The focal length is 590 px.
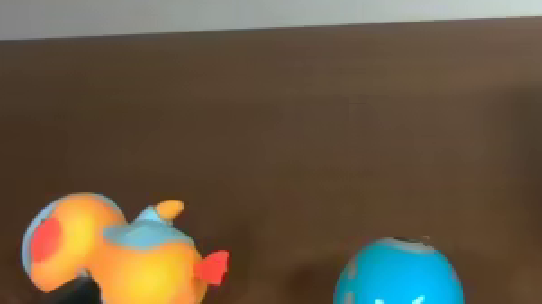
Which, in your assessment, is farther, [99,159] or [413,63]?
[413,63]

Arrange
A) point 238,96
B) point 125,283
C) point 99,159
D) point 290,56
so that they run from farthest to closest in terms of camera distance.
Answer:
point 290,56, point 238,96, point 99,159, point 125,283

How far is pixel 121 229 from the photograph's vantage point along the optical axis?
1.028ft

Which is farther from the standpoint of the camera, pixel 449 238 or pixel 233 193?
pixel 233 193

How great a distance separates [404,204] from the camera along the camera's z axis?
1.206ft

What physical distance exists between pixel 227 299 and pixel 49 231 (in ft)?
0.314

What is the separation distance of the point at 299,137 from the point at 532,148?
17.2 centimetres

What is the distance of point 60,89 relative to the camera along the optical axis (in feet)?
1.890

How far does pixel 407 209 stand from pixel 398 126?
9.6 centimetres

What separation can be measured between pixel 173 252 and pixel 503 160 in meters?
0.225

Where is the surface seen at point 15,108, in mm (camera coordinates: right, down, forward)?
(-216, -39, 558)

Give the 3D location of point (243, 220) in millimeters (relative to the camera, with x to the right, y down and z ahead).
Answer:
(-15, 42, 382)

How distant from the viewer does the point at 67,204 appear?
1.097 ft

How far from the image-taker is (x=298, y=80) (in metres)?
0.525

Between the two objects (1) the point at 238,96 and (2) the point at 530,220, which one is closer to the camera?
(2) the point at 530,220

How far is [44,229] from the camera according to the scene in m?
0.327

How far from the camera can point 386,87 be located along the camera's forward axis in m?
0.493

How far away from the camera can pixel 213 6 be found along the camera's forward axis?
2.059ft

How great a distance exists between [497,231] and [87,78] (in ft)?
1.348

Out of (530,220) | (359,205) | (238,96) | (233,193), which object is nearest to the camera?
(530,220)

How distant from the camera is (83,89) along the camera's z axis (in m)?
0.570

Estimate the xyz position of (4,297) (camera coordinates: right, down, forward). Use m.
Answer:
(-0.143, 0.079, 0.365)

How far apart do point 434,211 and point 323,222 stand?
69mm
